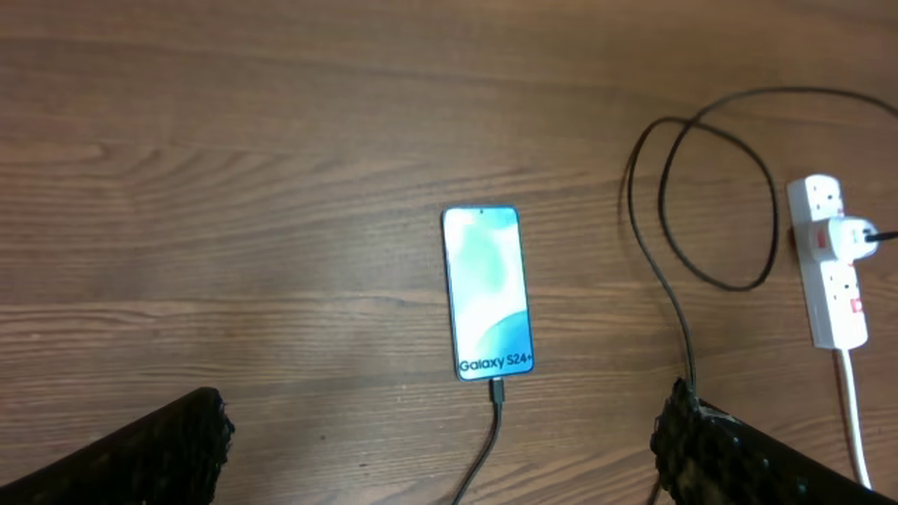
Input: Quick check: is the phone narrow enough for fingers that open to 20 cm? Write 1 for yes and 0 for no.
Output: 1
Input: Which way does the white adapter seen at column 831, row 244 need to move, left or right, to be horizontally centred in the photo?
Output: Left.
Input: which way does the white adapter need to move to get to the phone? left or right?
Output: Left.
